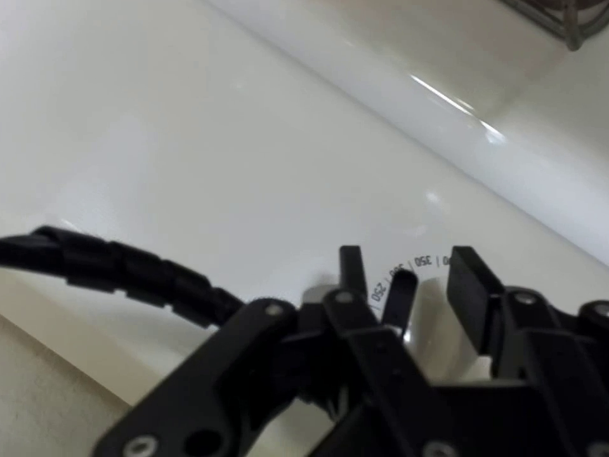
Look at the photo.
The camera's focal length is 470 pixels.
straight-line distance the surface at (549, 249) to the knob seen at (438, 331): 0.072 m.
the surface at (549, 249) distance to camera: 0.209 m.
depth of the knob seen at (438, 331): 0.182 m.
estimated 3D distance, the surface at (413, 322) to the surface at (11, 216): 0.157 m.
the surface at (255, 210) depth from viewpoint: 0.193 m.
depth to the surface at (20, 438): 0.306 m.
farther one between the surface at (11, 216) and the surface at (226, 134): The surface at (226, 134).
